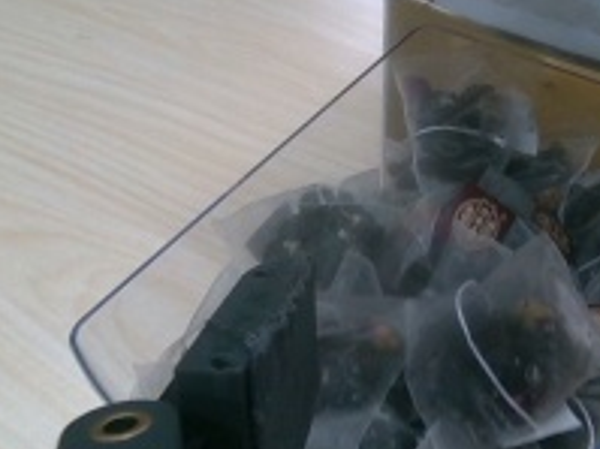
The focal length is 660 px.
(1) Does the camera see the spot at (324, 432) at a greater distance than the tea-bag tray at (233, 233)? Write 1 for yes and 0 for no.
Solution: 0
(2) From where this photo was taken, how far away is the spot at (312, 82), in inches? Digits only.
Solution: 15.0
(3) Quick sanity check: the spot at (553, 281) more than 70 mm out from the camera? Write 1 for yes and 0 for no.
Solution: 1
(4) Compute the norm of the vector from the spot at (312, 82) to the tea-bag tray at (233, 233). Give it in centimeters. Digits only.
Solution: 21.0
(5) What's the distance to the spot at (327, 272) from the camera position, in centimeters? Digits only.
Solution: 18.5
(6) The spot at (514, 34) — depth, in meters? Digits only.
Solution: 0.181
